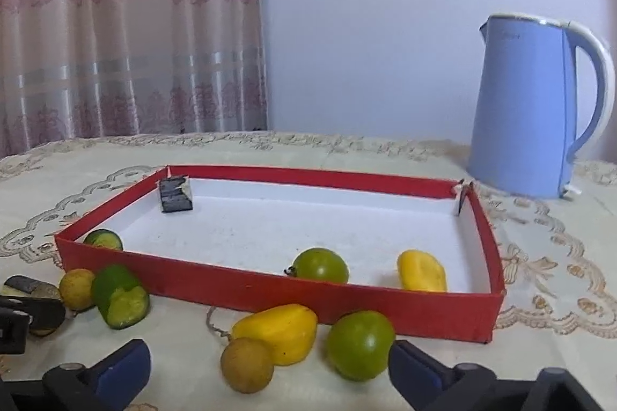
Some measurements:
> In OpenGL-style texture coordinates with v = 0 at the bottom of the image, which has the smaller v, the yellow fruit located at (281, 333) or the blue kettle?
the yellow fruit
> Which direction, right or left in the image, do you nudge the blue kettle to move it nearer the brown longan?
left
> With x increasing rightward, is the step dx from the image centre to the blue kettle positive?
yes
> To carry the brown longan over to the green fruit located at (361, 344), should the arm head toward the left side of the frame?
no
> If the lens is focused on the blue kettle, should I tell the photographer to turn the focus nearer or farther to sharpen the yellow fruit located at (281, 333)?
nearer
